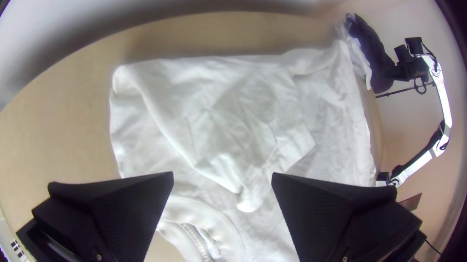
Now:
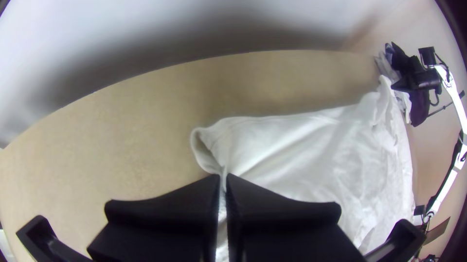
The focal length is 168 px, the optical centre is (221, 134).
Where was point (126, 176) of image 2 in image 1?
[83, 107]
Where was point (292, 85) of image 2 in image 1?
[212, 37]
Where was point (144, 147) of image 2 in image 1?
[95, 86]
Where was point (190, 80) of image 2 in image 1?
[129, 40]
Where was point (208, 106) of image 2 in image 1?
[139, 56]
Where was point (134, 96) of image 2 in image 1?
[91, 55]
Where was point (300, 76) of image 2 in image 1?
[222, 31]
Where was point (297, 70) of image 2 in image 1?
[221, 26]
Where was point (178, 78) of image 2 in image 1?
[120, 40]
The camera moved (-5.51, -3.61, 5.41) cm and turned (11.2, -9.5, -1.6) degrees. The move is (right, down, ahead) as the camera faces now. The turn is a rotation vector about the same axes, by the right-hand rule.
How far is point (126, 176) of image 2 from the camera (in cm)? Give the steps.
In image 1: (83, 107)
Lens distortion: too large to triangulate
Depth by eye ≈ 10.9 cm
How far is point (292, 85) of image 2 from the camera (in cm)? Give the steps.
In image 1: (212, 37)
Lens distortion: too large to triangulate
Depth by eye ≈ 17.6 cm
